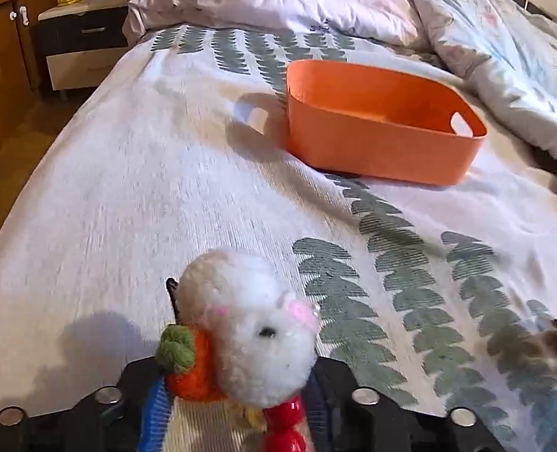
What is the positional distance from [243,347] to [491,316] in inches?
8.76

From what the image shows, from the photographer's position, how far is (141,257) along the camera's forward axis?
0.659 ft

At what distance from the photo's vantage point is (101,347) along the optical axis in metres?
0.15

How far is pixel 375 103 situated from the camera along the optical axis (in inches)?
14.74

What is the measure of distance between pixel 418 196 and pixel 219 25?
56.6 cm

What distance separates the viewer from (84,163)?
26.8 centimetres

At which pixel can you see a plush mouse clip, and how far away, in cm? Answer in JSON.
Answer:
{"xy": [252, 330], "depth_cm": 8.6}

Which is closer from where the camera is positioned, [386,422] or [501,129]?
[386,422]

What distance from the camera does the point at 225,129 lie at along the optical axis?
317 millimetres

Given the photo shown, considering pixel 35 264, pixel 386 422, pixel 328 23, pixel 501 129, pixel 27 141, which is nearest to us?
pixel 386 422

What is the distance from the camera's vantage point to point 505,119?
1.643 feet

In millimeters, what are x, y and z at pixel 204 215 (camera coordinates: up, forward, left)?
(8, 235, 52)

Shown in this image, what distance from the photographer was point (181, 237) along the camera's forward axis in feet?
0.71

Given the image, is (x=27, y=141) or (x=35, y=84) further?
(x=35, y=84)

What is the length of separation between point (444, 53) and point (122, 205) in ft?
2.55

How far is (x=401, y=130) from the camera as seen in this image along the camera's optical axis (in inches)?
10.16

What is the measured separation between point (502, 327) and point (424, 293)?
0.07 m

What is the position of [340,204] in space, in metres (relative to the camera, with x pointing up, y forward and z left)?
(0.017, 0.263, -0.049)
